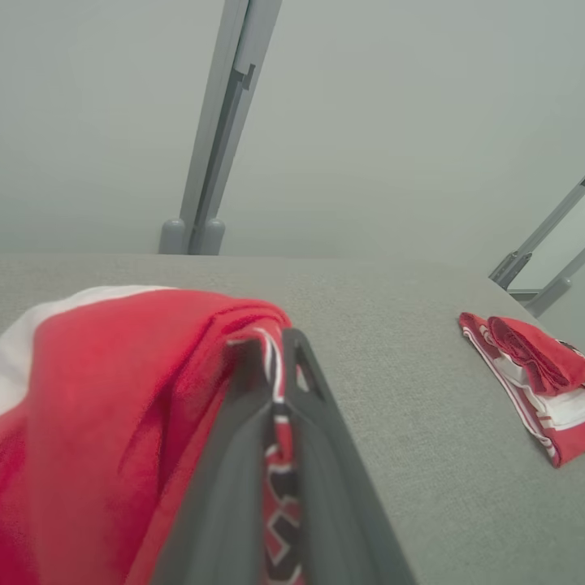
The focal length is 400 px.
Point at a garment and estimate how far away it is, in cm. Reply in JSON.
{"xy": [575, 413], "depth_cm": 41.9}
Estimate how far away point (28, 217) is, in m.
0.59
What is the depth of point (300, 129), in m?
0.67
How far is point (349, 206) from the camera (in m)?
0.84
